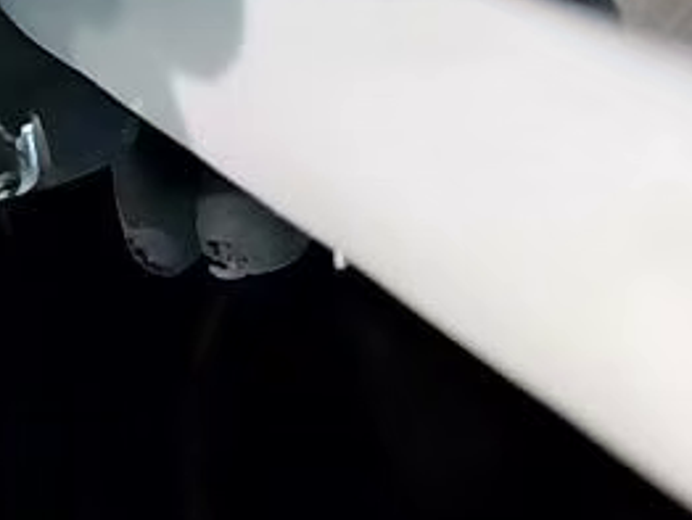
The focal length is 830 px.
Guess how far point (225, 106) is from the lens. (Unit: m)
About 0.075 meters

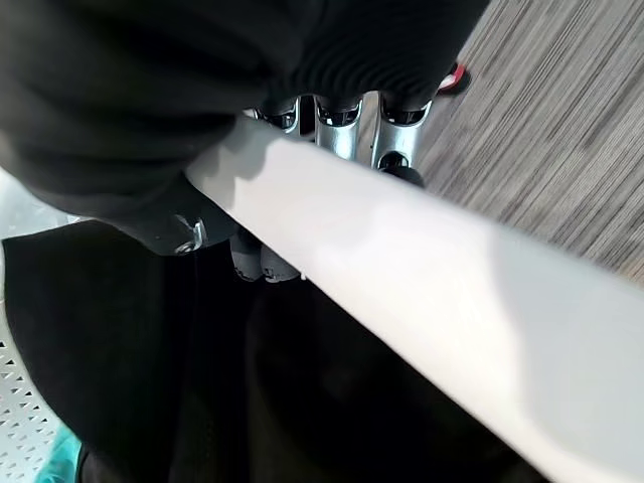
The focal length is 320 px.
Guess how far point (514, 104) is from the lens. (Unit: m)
About 0.733 meters

